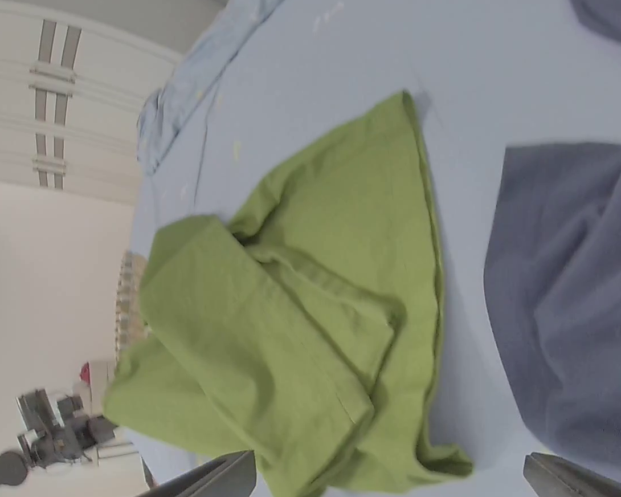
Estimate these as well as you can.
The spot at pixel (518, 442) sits 8.8 cm from the camera.
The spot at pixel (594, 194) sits 8.5 cm from the camera.
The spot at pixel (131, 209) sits 232.0 cm from the camera.
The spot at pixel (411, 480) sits 11.0 cm from the camera.
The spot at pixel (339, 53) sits 27.7 cm from the camera.
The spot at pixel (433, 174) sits 16.0 cm from the camera.
